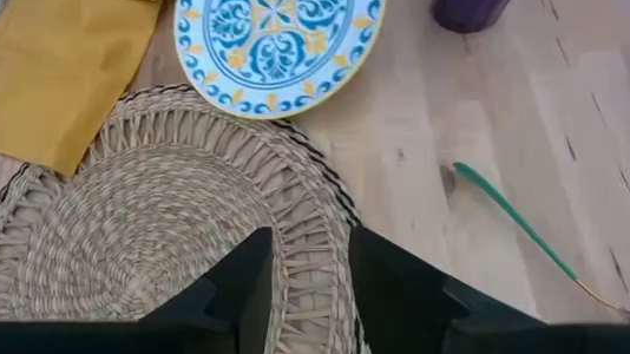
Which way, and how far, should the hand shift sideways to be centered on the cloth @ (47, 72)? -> Roughly 260 millimetres to the left for the cloth @ (47, 72).
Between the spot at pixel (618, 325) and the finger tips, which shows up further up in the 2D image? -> The finger tips are further up in the 2D image.
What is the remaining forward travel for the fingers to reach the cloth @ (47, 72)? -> Something like 337 millimetres.
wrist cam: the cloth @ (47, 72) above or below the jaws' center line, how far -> Just 14 millimetres up.
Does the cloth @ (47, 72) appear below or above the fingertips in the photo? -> In the photo, the cloth @ (47, 72) is above the fingertips.
